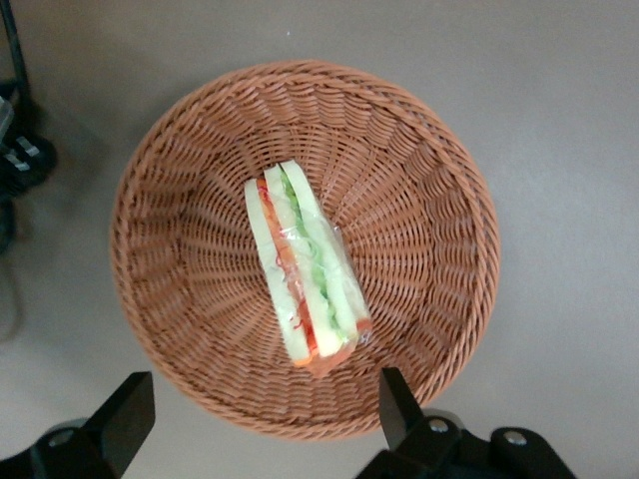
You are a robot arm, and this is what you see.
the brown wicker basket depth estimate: 31.1 centimeters.
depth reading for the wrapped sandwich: 22.2 centimeters.
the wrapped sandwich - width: 5.4 centimeters.
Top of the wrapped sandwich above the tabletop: 13.5 centimeters.
